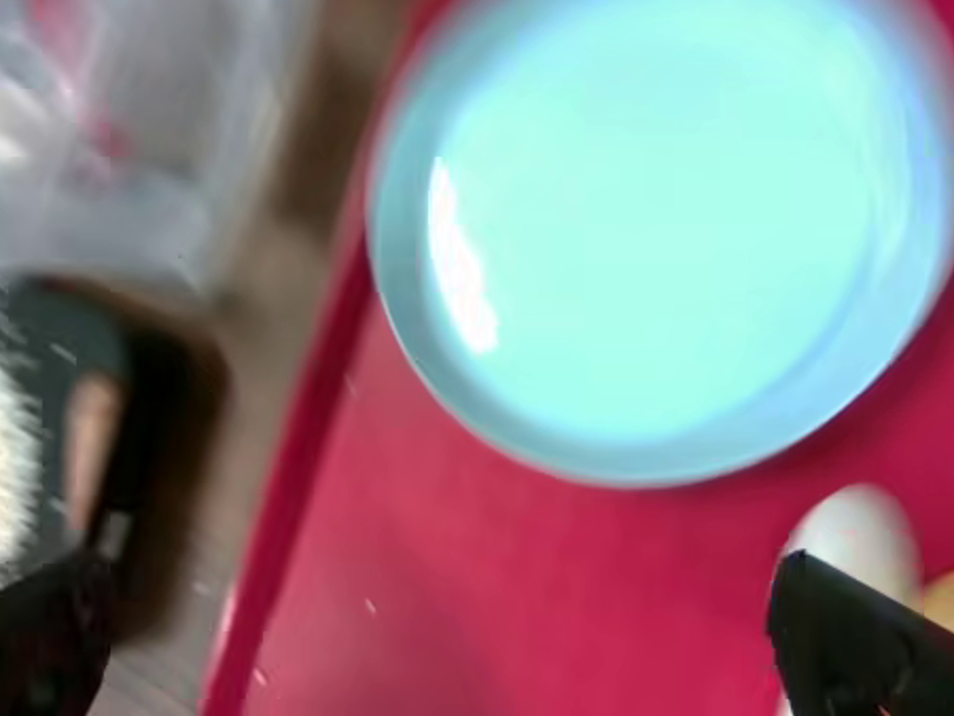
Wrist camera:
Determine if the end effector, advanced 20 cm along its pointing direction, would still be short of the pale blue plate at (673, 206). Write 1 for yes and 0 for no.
0
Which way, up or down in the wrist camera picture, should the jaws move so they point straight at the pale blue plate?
up
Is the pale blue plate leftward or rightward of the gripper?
right
